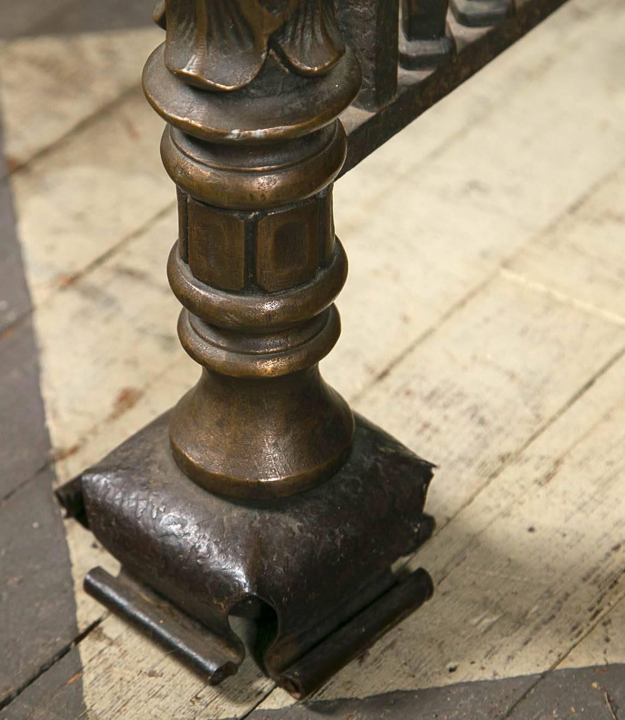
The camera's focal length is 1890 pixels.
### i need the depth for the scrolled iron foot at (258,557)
0.801 m.

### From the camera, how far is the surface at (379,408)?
0.951 m.

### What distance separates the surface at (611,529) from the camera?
0.880 m.

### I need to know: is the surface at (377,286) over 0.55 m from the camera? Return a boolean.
True

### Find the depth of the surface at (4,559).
0.880 m.

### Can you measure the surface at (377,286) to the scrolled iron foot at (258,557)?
0.266 m.

